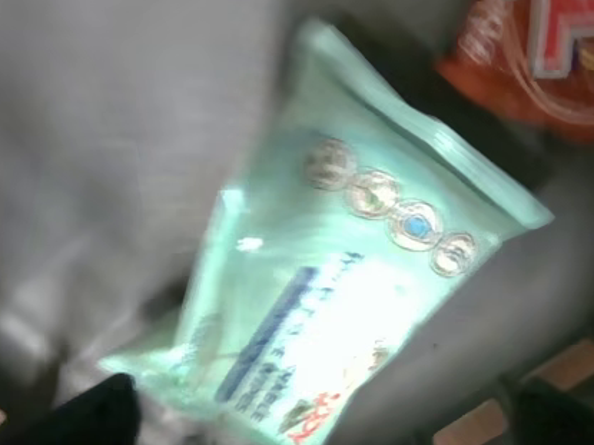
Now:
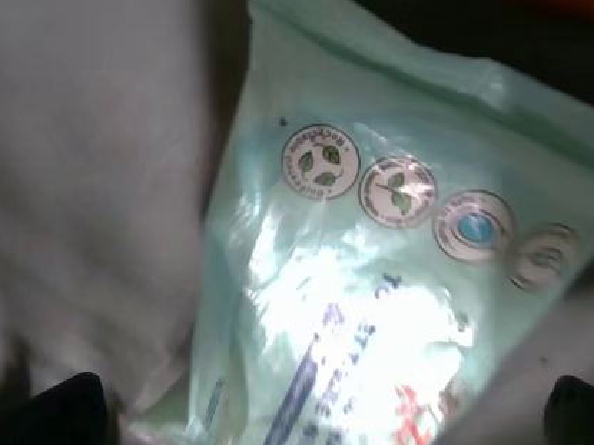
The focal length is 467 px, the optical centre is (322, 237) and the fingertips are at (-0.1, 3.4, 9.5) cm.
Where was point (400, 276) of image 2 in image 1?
[358, 253]
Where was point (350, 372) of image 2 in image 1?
[306, 322]
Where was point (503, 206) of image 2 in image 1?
[436, 216]
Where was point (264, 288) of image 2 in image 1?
[260, 247]
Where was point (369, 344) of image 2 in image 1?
[328, 302]
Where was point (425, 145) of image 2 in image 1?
[397, 167]
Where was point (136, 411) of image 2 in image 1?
[84, 362]
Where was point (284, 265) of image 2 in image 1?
[279, 232]
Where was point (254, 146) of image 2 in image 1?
[286, 145]
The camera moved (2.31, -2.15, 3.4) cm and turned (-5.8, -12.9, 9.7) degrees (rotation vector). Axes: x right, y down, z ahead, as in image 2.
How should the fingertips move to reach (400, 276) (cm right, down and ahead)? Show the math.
Same point in image 1: (358, 253)
Lens distortion: small
Corrected for the turn = (358, 253) rotated by (5.8, 12.9, -9.7) degrees = (466, 190)
Disparity in y = 190 - 276 = -86 px
Pixels from centre = 190 - 237 = -47 px
Depth = (focal length * move down - pixels from centre * move ahead) / disparity = (467 * (-2.15) - (-47) * 3.4) / (-86) = (-1004.05 - (-159.8)) / (-86) = -844.25 / (-86) = 9.8 cm
Right of the camera = (x - centre x) * depth / focal length = (400 - 322) * 9.8 / 467 = 1.6 cm
Down from the camera = (y - centre y) * depth / focal length = (276 - 237) * 9.8 / 467 = 0.8 cm
Offset = (right, down, depth) - fingertips = (1.6, 0.8, 9.8) - (-0.1, 3.4, 9.5) = (1.7, -2.6, 0.3) cm
Between the fingers? no
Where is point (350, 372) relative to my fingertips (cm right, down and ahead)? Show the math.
Same point in image 1: (306, 322)
Lens distortion: small
Corrected for the turn = (306, 322) rotated by (5.8, 12.9, -9.7) degrees = (422, 268)
Disparity in y = 268 - 372 = -104 px
Pixels from centre = 268 - 237 = 31 px
Depth = (focal length * move down - pixels from centre * move ahead) / disparity = (467 * (-2.15) - 31 * 3.4) / (-104) = (-1004.05 - 105.4) / (-104) = -1109.45 / (-104) = 10.7 cm
Right of the camera = (x - centre x) * depth / focal length = (350 - 322) * 10.7 / 467 = 0.6 cm
Down from the camera = (y - centre y) * depth / focal length = (372 - 237) * 10.7 / 467 = 3.1 cm
Offset = (right, down, depth) - fingertips = (0.6, 3.1, 10.7) - (-0.1, 3.4, 9.5) = (0.7, -0.3, 1.2) cm
Between the fingers? maybe
